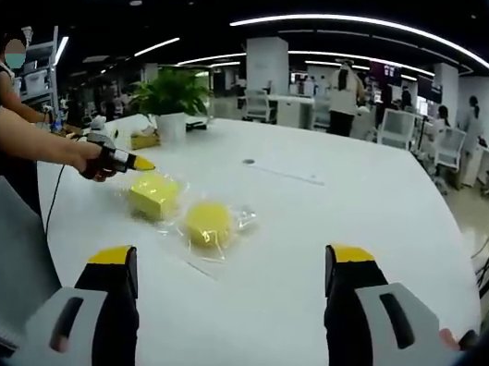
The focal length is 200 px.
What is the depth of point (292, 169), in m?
0.57
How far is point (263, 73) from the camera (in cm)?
520.9
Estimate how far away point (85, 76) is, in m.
3.97
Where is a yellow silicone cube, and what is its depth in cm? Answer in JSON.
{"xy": [152, 193], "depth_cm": 38.2}
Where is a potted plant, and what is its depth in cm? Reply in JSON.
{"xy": [171, 96], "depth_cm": 77.8}
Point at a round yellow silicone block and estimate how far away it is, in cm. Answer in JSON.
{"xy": [208, 221], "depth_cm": 30.9}
